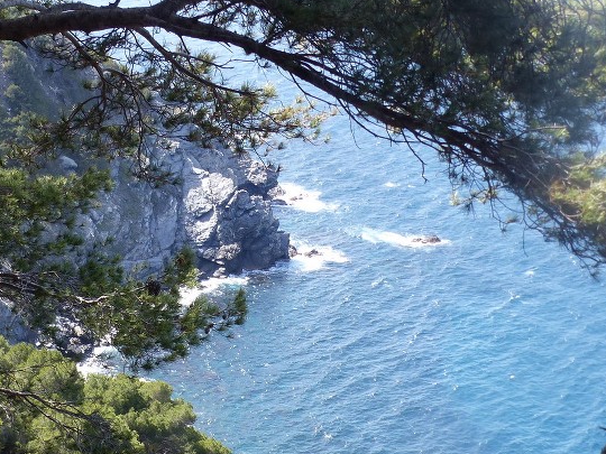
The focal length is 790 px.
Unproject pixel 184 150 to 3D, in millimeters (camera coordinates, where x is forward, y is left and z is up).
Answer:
(49460, 7466, 4776)

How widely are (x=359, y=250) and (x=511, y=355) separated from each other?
484 inches

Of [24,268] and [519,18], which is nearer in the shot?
[519,18]

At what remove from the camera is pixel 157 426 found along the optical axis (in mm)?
19575

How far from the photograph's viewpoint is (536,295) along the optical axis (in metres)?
38.2

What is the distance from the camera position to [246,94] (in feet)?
19.6

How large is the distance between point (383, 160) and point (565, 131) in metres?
51.7

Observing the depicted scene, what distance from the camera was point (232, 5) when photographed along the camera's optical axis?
5.09 metres

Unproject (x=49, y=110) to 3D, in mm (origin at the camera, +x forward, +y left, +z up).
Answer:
(45160, 14740, 6816)

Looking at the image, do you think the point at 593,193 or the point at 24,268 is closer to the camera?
the point at 593,193

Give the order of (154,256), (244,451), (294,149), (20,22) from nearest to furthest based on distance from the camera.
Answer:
(20,22), (244,451), (154,256), (294,149)

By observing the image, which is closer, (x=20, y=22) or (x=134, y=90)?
(x=20, y=22)

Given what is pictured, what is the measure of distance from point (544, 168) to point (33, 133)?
384cm

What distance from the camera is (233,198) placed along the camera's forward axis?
46.4m

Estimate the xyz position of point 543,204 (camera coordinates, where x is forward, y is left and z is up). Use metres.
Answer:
(4.90, -1.41, 0.12)

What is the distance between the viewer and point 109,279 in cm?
586

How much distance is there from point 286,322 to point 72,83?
21189mm

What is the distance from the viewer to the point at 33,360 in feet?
50.8

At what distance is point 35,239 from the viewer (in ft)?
20.1

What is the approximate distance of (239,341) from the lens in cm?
3720

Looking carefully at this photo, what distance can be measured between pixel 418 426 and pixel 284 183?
28469 mm

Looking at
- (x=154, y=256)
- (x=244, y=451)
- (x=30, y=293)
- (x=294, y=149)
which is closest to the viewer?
(x=30, y=293)

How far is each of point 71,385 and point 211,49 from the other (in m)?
8.88
